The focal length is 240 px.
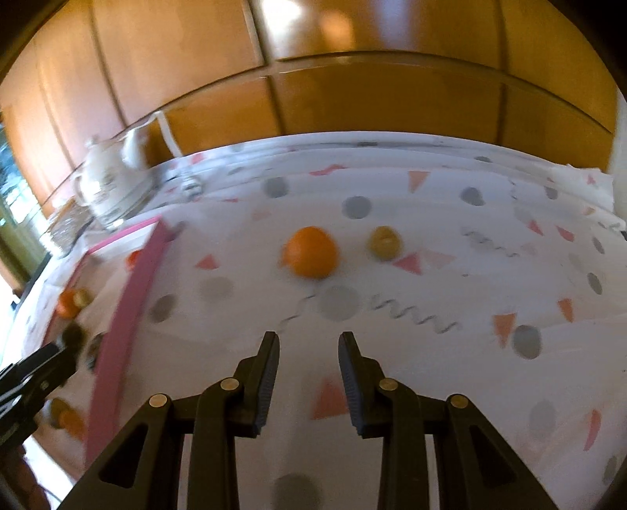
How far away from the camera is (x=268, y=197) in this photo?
0.887 ft

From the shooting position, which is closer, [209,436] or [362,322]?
[209,436]

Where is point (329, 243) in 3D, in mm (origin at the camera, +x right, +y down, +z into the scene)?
(16, -22, 179)

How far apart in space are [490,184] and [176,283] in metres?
0.357

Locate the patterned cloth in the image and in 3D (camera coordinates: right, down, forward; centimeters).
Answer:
(431,314), at (8.7, 2.9, 15.2)

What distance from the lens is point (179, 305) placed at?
0.618 ft

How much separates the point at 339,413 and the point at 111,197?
0.473m

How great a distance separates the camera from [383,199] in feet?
0.776

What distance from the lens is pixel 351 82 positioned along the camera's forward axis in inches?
10.94

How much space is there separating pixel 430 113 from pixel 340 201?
9.42 inches

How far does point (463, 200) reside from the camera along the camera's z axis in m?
0.218

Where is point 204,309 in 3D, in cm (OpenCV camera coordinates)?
(-8.4, 2.9, 18.2)

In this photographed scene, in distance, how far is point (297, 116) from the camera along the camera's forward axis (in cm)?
34.1

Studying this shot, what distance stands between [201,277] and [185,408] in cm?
15.7

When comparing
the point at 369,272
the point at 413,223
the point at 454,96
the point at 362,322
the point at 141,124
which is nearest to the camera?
the point at 362,322

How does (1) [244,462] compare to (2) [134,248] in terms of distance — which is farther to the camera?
(2) [134,248]

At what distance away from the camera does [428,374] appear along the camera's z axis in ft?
0.412

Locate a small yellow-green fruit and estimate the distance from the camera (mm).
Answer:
(386,241), 180 mm

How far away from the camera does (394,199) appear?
23.5 centimetres
